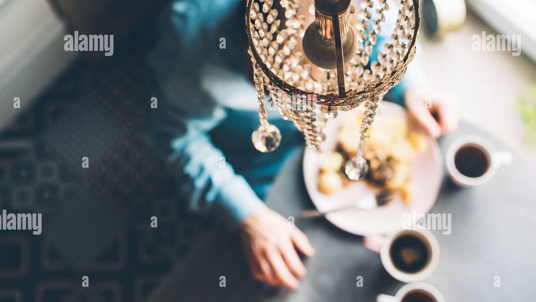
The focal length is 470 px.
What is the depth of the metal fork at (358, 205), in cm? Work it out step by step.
Edges: (297, 217), (395, 192)
Physical size ≈ 26.5 cm
Size in the image = sqrt((395 - 297)^2 + (217 - 192)^2) = 101 px
Distance from the camera = focal length * physical size / size in the image = 470 * 26.5 / 101 = 123.3 cm
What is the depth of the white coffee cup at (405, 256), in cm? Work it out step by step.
Edges: (379, 254), (439, 254)
Physical size ≈ 14.4 cm
Size in the image = 439 - 379 = 60 px
Distance from the camera = focal length * physical size / size in the image = 470 * 14.4 / 60 = 112.8 cm
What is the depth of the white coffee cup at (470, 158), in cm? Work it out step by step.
Edges: (470, 135), (470, 187)
Physical size ≈ 13.1 cm
Size in the image = 187 - 135 = 52 px
Distance from the camera = focal length * physical size / size in the image = 470 * 13.1 / 52 = 118.4 cm
